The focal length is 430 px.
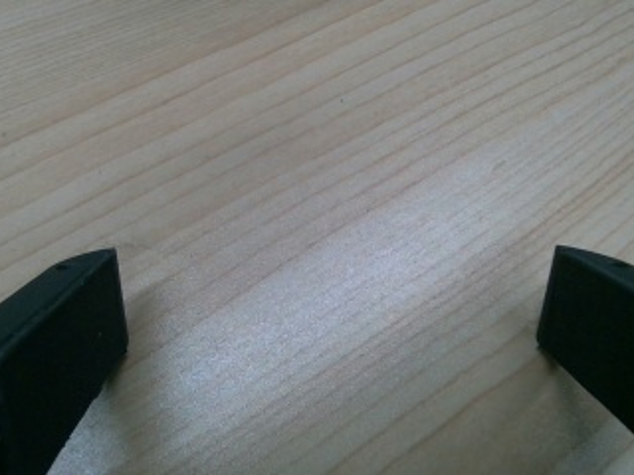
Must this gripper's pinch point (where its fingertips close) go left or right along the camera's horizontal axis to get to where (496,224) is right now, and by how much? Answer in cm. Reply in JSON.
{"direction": "right", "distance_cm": 5.3}

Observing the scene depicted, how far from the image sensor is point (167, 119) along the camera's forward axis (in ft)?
0.471

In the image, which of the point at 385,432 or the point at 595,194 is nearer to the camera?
the point at 385,432

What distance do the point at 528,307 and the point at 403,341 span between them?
3.7 centimetres

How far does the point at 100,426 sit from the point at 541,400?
107 millimetres

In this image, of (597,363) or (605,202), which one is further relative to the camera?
(605,202)

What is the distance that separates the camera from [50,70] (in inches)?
5.96

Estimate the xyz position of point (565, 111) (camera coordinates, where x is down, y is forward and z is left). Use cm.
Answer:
(-4.4, 15.6, -8.6)

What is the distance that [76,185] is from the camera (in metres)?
0.130

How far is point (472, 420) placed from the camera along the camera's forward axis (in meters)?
0.109

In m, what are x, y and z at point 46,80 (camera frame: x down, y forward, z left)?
(-0.057, 0.149, 0.099)

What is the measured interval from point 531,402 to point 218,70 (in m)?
0.144

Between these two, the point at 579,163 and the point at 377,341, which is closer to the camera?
the point at 377,341

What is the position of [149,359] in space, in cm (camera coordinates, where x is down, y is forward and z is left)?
(3.2, 10.9, 4.4)

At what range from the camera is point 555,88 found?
0.528 feet

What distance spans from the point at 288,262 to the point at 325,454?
50 millimetres

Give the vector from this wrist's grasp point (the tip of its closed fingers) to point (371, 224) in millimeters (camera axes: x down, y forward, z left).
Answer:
(-11, 17, -15)

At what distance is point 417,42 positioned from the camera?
0.167 meters

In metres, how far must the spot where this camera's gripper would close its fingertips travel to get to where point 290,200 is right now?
0.028

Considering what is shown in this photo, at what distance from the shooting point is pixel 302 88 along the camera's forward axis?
0.154 meters

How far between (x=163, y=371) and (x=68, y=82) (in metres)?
0.112

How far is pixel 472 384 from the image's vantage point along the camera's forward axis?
0.113 metres

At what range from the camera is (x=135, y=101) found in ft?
0.480

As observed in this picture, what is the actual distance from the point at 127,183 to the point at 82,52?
0.216ft

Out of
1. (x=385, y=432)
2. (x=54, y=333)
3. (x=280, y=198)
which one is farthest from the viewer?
(x=280, y=198)

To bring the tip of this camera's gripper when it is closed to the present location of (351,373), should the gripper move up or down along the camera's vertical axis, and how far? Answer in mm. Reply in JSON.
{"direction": "down", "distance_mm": 27}

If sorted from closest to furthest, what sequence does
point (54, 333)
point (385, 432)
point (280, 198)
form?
point (54, 333), point (385, 432), point (280, 198)
